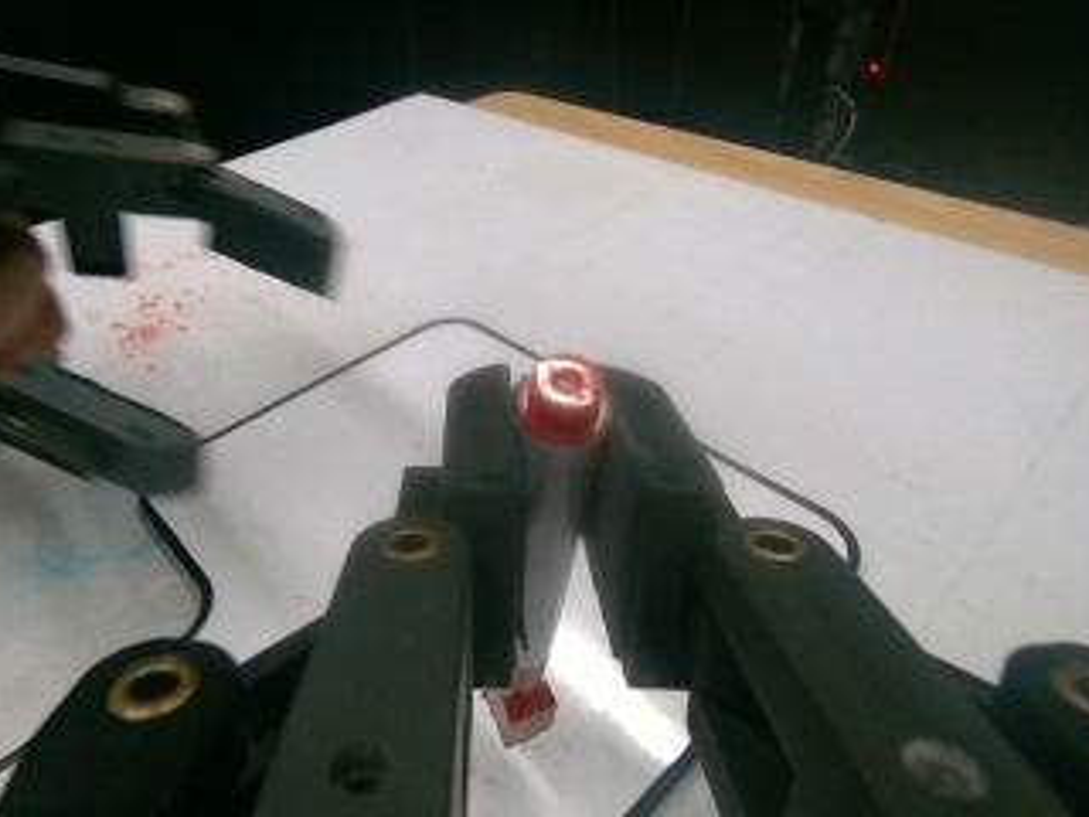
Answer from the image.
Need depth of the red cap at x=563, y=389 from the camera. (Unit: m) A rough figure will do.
0.09
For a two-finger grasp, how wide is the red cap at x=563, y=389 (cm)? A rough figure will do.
1
